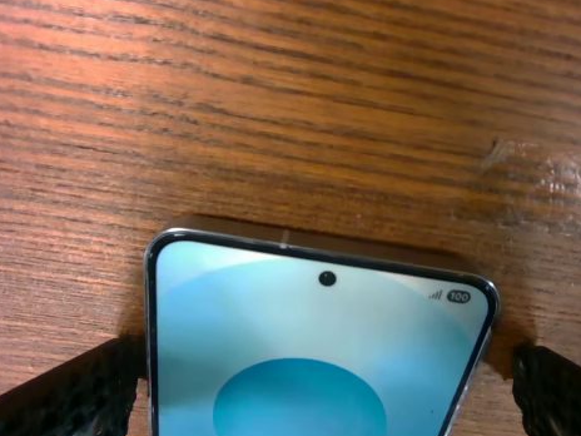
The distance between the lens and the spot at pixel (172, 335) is 9.0 centimeters.
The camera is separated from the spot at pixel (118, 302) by 9.4 centimeters.
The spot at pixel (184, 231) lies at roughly 8.1 centimeters from the camera.
